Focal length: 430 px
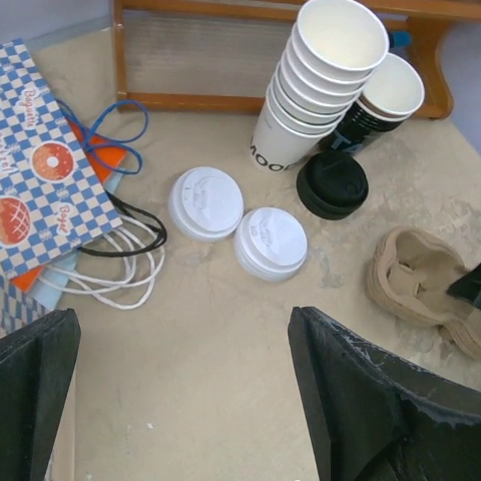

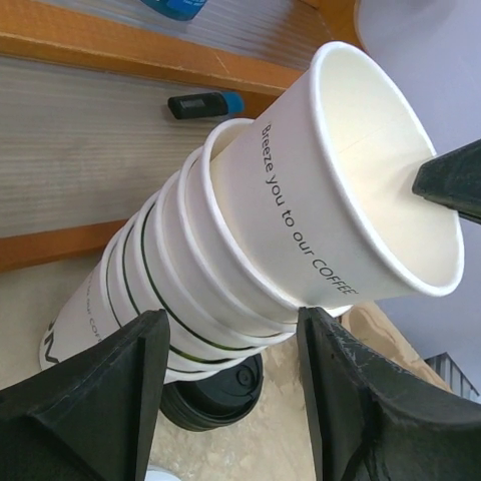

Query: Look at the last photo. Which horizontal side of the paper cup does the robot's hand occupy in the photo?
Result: left
